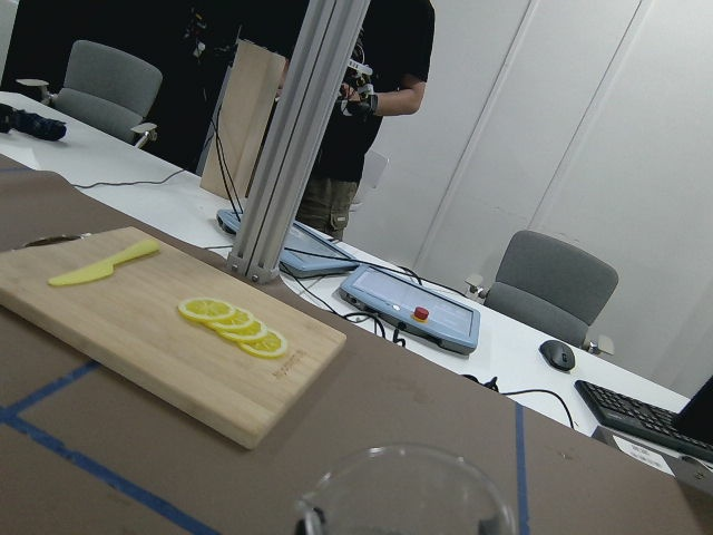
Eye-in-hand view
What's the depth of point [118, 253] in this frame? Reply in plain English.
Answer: 59.7 centimeters, roughly.
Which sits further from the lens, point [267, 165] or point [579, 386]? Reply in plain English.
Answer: That would be point [579, 386].
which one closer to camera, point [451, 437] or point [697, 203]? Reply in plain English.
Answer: Point [451, 437] is the nearer one.
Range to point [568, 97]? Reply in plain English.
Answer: Somewhere near 228.2 centimeters.
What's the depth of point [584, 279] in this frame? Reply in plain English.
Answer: I'd estimate 203.9 centimeters.
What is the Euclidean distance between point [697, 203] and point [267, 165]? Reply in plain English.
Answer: Around 227.7 centimeters.
